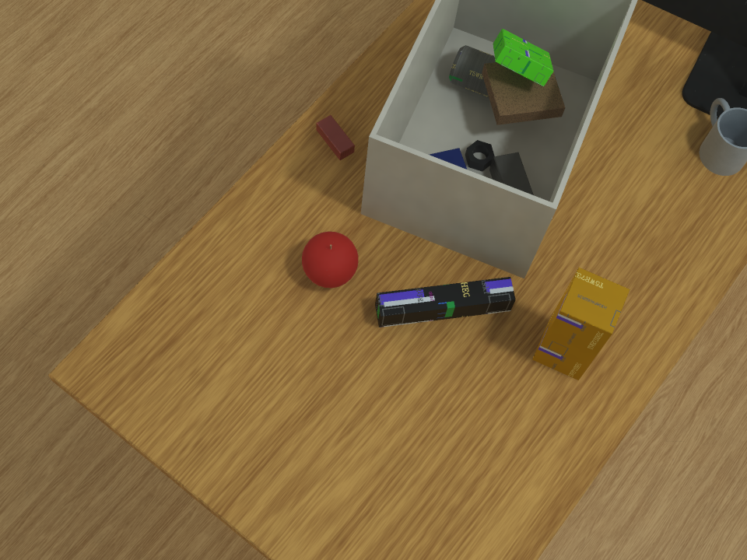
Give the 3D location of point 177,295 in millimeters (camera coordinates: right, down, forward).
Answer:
(-279, 23, 1558)

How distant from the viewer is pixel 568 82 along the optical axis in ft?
5.716

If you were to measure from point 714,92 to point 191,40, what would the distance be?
4.628ft

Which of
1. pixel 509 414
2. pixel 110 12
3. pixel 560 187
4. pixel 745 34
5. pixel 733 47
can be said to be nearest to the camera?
pixel 560 187

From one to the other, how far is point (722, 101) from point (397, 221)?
1.749 feet

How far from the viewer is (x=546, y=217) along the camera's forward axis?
142.7cm

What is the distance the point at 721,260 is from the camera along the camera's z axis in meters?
1.633

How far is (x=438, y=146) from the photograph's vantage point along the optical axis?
168.0 cm

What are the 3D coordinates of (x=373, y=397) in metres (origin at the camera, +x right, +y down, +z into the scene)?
(-0.001, 0.162, 1.515)

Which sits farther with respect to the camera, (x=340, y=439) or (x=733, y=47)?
(x=733, y=47)

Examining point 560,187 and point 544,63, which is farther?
point 544,63

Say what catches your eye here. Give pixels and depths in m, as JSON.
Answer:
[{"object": "nut", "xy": [479, 148], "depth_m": 1.671}]

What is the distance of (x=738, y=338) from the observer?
8.094 ft

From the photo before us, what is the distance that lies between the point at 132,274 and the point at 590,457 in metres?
1.284

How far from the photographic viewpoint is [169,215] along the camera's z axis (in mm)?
2505

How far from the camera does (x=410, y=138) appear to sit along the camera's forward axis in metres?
1.683

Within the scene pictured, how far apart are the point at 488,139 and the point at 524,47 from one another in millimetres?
161

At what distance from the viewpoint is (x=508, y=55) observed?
156.5 centimetres
